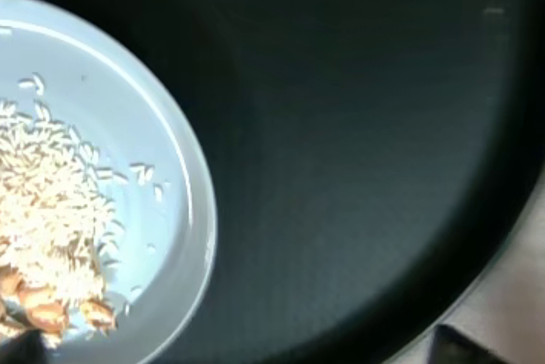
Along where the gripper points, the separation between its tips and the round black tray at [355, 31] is 14.5 cm.
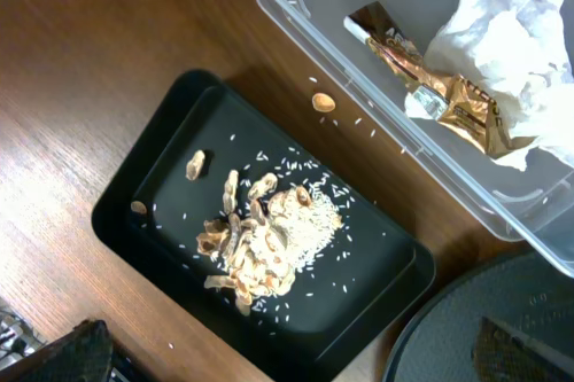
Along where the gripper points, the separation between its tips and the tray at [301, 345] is 20.9 cm.
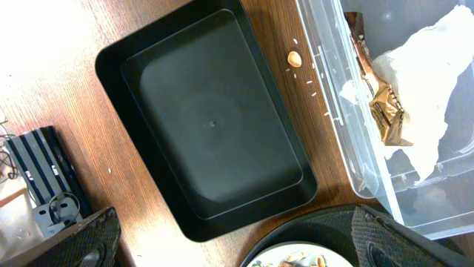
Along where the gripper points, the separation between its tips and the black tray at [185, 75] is 24.5 cm.
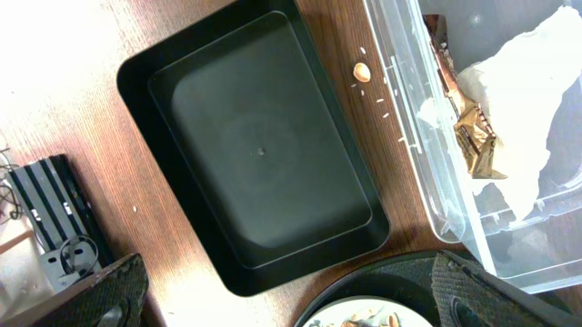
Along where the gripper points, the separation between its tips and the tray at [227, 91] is 24.5 cm.
